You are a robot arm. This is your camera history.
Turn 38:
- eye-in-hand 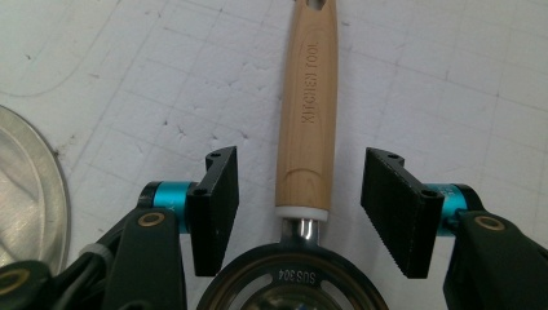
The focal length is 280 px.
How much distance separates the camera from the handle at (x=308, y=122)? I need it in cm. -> 11.2
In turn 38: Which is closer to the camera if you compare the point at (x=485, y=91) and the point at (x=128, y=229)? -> point at (x=128, y=229)
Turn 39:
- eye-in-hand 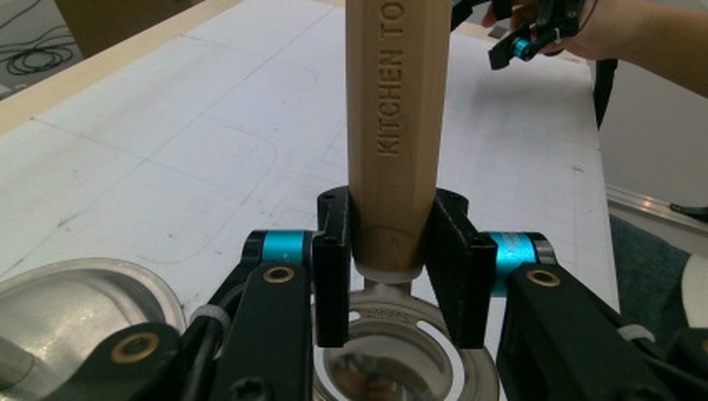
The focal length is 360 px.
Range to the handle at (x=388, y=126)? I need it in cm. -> 8.2
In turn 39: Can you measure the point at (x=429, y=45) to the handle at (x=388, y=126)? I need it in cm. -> 2.0
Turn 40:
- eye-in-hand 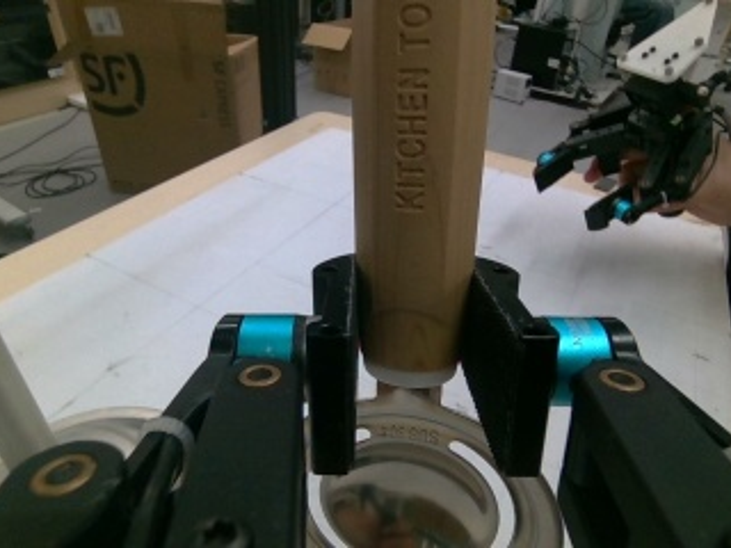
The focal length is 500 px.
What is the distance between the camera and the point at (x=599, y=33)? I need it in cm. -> 314.8
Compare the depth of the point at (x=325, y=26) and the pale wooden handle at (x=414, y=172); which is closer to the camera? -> pale wooden handle at (x=414, y=172)
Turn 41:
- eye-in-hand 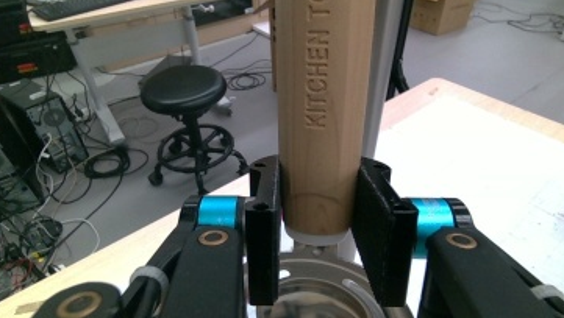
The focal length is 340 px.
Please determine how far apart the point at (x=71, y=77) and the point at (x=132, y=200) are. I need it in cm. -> 139.0
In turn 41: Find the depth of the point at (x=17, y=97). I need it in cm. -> 146.6
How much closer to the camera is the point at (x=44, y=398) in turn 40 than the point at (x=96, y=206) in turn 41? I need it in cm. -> 114.2
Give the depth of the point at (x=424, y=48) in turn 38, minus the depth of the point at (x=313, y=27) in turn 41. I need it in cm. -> 5.9
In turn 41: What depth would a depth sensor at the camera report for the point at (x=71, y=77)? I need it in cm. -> 233.9
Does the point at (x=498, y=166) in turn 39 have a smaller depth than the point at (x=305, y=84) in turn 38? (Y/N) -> N
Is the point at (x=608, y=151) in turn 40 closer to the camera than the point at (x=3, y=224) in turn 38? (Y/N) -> N
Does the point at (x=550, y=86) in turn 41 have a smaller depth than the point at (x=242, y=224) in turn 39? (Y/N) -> N
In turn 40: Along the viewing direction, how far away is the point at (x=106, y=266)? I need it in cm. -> 41.4
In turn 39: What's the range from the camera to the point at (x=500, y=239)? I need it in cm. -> 7.8
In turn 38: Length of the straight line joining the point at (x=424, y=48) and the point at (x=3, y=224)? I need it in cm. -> 20.8
